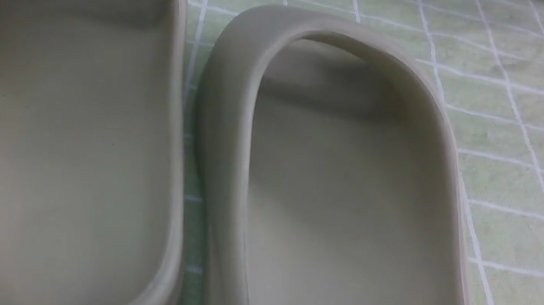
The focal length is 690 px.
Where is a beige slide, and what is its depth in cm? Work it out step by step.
Location: (341, 247)
Edges: (206, 241), (461, 239)
Size in pixels = sqrt((461 - 206)^2 + (241 - 239)^2) = 255 px
Actual size: about 9.1 cm
Depth = focal length * actual size / size in pixels = 690 * 9.1 / 255 = 24.6 cm
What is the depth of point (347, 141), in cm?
29.2
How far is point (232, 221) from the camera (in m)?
0.221
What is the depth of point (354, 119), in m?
0.292
